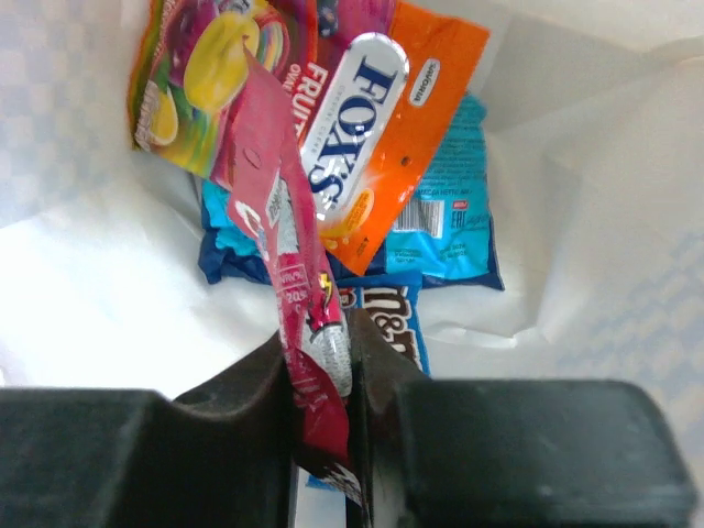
Judging by eye, the orange packet at pixel (x=429, y=110) is 21 cm from the camera.
The scene depth at point (x=469, y=164) is 24 cm.
The camera is separated from point (x=365, y=158) by 22 cm.
Out of point (x=239, y=331) and the magenta-red snack packet at pixel (x=288, y=237), the one further from the camera is point (x=239, y=331).
distance from the magenta-red snack packet at pixel (x=288, y=237) to the orange packet at pixel (x=429, y=110) is roughly 15 cm
From point (x=122, y=80) to point (x=365, y=158) it is 13 cm.
Measured point to point, point (x=154, y=108) and point (x=239, y=331) are 13 cm apart.
Seen from the camera, point (x=373, y=90) lies at a depth of 21 cm.
